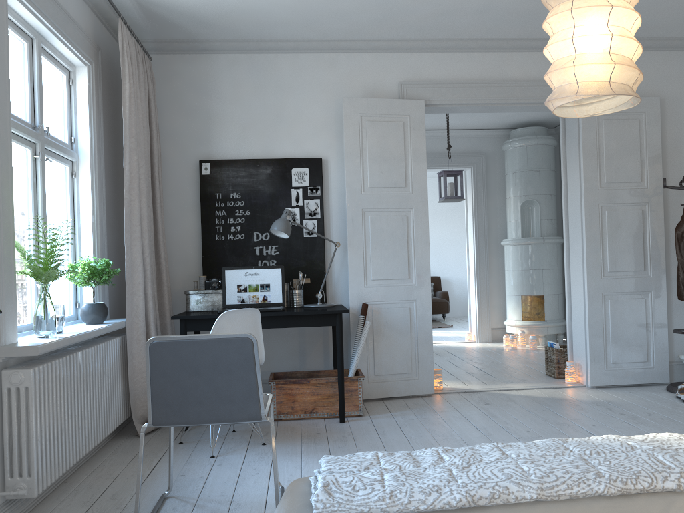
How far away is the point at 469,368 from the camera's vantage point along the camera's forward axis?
19.4 feet

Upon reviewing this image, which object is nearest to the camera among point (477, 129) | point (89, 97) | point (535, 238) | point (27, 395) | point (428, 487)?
point (428, 487)

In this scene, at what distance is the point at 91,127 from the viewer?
3727 millimetres

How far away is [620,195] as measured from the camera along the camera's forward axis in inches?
188

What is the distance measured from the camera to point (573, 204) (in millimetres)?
4978

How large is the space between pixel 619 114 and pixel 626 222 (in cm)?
87

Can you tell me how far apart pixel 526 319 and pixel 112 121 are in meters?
5.31

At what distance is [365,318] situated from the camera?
4468 millimetres

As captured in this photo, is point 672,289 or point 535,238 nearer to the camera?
point 672,289

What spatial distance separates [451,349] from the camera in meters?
7.30

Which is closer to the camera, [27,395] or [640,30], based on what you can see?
[27,395]

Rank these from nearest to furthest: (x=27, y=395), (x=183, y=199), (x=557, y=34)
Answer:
(x=557, y=34)
(x=27, y=395)
(x=183, y=199)

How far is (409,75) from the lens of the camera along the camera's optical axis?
15.6 ft

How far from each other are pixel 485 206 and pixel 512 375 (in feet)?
9.82

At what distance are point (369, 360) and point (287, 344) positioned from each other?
66cm

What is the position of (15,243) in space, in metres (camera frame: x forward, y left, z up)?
(2.80, 1.54, 0.11)

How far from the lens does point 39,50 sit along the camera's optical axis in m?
3.18

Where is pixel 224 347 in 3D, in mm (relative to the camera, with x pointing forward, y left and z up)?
(2270, 449, -305)

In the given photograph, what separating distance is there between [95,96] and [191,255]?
1.37 meters

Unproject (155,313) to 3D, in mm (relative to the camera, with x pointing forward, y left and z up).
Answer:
(4068, 1282, -318)

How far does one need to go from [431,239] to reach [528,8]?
7823mm

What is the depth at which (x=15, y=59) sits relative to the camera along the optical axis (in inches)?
119

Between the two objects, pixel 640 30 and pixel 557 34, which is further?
pixel 640 30
